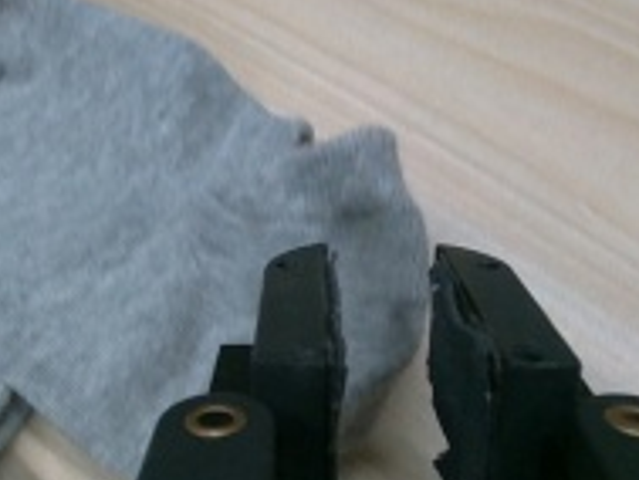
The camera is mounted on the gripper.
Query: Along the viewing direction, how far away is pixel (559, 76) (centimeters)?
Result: 17 cm
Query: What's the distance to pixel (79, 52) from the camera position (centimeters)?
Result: 18 cm
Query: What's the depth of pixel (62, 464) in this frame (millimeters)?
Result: 122 mm
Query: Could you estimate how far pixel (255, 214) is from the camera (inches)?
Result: 6 in
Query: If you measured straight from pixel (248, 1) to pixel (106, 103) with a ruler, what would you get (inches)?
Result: 2 in
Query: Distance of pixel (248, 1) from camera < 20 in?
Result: yes
